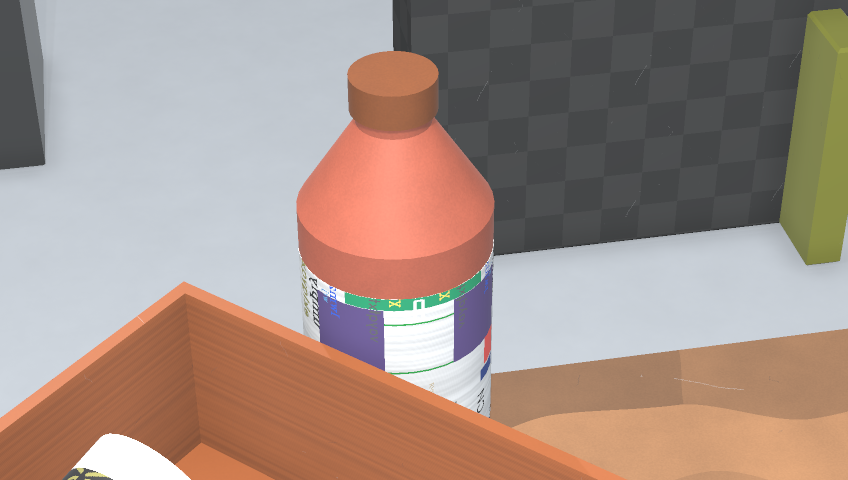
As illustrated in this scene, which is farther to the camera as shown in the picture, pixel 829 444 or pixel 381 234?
pixel 829 444

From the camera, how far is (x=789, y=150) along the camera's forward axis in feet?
7.012

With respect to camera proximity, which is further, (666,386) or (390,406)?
(666,386)

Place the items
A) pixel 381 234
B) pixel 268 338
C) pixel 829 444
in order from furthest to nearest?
pixel 829 444
pixel 268 338
pixel 381 234

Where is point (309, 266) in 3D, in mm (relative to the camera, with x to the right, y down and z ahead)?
(-39, 9, 594)

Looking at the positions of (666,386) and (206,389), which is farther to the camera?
(666,386)

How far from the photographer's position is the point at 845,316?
204.9cm

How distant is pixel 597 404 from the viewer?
688 mm

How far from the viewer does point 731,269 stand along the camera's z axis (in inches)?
83.70

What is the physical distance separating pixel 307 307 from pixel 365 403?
4.1cm

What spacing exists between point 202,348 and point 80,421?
5.7cm

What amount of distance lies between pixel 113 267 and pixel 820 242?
2.840ft

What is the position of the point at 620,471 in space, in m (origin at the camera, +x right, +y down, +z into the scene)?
(0.074, 0.088, 0.657)

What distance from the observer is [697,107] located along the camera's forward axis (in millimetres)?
2076

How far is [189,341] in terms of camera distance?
0.638 m

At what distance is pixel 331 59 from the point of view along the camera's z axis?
2556mm

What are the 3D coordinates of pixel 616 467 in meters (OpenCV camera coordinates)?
(0.073, 0.086, 0.659)

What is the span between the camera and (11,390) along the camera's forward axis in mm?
1948

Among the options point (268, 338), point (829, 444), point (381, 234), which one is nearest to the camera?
point (381, 234)

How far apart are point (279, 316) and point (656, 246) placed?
48.2cm

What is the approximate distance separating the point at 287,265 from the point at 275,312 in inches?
3.73

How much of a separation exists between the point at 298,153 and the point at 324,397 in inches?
69.04

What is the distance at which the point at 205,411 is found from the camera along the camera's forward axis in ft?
2.148
